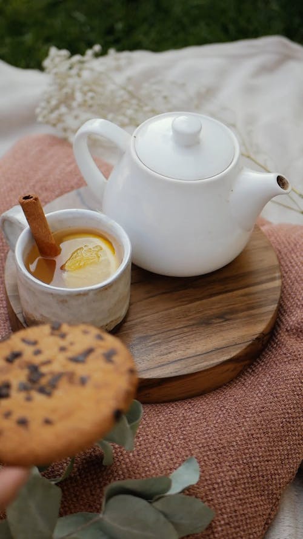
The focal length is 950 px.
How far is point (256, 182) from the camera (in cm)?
83.7
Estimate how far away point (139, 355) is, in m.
0.821
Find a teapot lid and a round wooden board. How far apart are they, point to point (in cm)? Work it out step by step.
Teapot lid: pixel (185, 146), depth ≈ 82.8 cm
Round wooden board: pixel (189, 318), depth ≈ 85.6 cm
Offset across the image ≈ 15.1 cm
Depth offset = 85.6 - 82.8 = 2.8 cm
Straight-line distance = √(offset across the image² + depth offset²) = √(15.1² + 2.8²) = 15.4 cm
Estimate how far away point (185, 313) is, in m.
0.860
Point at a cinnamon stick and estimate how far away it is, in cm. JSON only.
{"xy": [39, 225], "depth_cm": 79.4}
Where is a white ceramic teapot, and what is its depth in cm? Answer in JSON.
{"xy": [179, 190], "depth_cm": 82.3}
